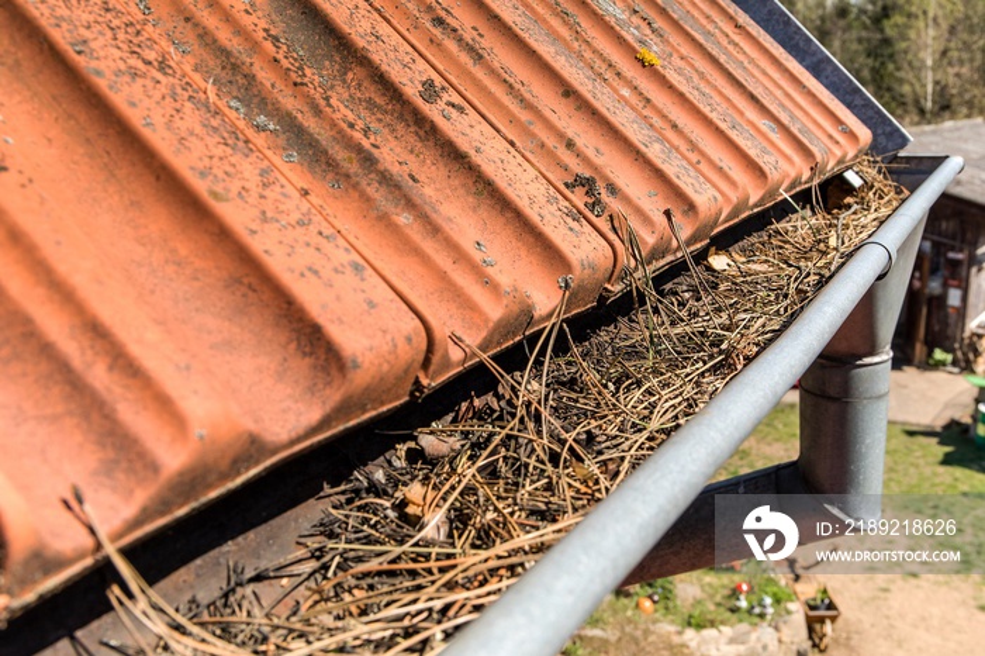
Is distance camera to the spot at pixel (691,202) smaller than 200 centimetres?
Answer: Yes
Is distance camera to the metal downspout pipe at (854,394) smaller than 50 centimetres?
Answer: No
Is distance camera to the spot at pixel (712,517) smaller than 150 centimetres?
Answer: Yes
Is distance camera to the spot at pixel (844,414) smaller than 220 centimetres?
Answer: Yes
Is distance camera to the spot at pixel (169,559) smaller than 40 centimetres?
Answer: No
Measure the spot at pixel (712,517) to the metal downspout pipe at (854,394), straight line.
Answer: 19.9 centimetres
